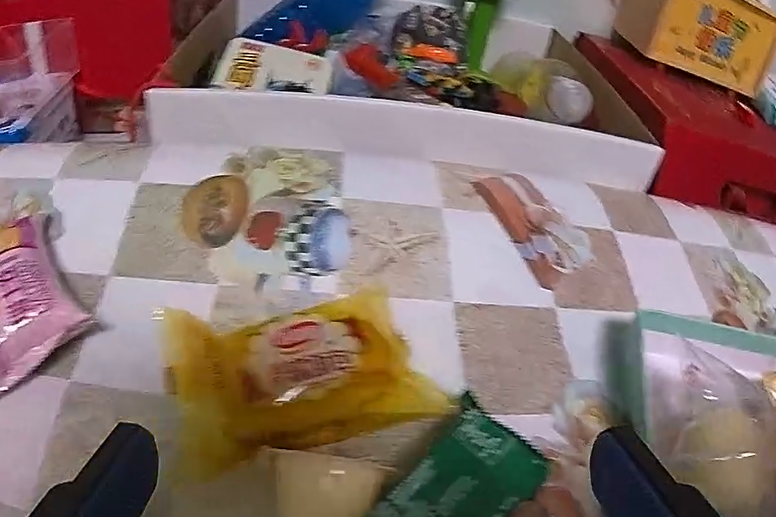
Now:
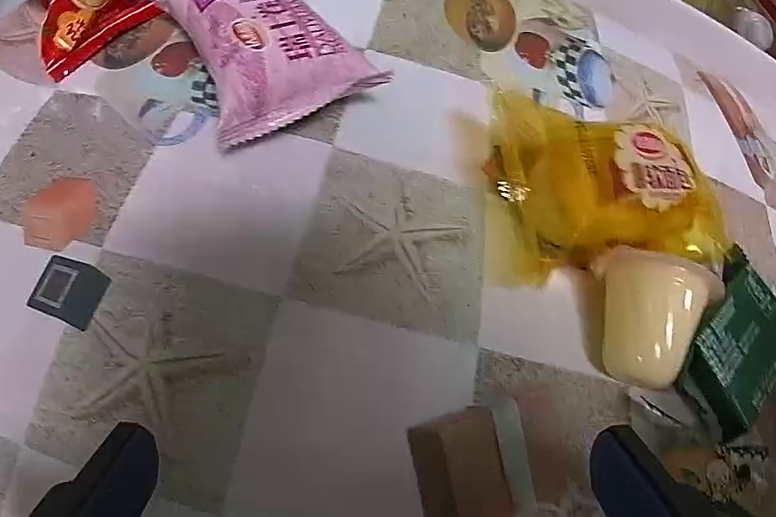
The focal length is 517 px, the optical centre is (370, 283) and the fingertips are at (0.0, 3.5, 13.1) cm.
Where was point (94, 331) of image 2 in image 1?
out of view
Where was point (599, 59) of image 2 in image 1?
[339, 216]
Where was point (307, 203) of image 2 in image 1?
[46, 433]
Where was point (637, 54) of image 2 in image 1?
[387, 191]
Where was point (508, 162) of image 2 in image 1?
[176, 381]
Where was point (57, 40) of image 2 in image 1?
out of view
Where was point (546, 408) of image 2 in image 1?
out of view
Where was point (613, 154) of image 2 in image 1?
[245, 362]
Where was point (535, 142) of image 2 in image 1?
[183, 363]
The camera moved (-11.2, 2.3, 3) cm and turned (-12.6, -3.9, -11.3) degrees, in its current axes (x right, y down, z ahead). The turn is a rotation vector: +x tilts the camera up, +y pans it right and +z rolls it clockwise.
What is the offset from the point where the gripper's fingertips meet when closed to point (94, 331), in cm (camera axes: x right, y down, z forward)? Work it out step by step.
Same point in image 1: out of view, so can't triangulate
Depth by eye ≈ 13.6 cm
Right of the camera ≈ -8.1 cm
Down from the camera ≈ 1.4 cm
Offset = (right, down, depth) − fingertips = (-8.1, 1.4, 13.6) − (0.0, 3.5, 13.1) = (-8.1, -2.1, 0.5) cm
If I closed now, would that point be between the fingertips? no
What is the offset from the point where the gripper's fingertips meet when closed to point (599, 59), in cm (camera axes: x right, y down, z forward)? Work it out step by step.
Same point in image 1: (339, 216)
Lens distortion: too large to triangulate
Depth by eye ≈ 24.7 cm
Right of the camera ≈ 12.7 cm
Down from the camera ≈ -12.4 cm
Offset = (right, down, depth) − fingertips = (12.7, -12.4, 24.7) − (0.0, 3.5, 13.1) = (12.7, -15.9, 11.6) cm
If I closed now, would that point be between the fingertips? no
